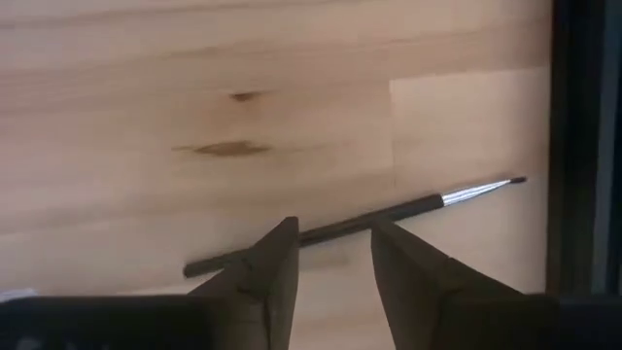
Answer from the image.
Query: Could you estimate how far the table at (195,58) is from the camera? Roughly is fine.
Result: About 11 cm from the camera.
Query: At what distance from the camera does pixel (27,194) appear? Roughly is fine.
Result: I'd say 11 cm.
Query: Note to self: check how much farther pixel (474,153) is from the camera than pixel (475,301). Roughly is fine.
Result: by 8 cm
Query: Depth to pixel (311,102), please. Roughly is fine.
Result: It's roughly 12 cm from the lens.
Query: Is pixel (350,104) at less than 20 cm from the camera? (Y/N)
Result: Y
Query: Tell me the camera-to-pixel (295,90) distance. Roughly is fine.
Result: Its depth is about 12 cm.
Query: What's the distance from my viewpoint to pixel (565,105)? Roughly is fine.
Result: Its depth is about 13 cm.
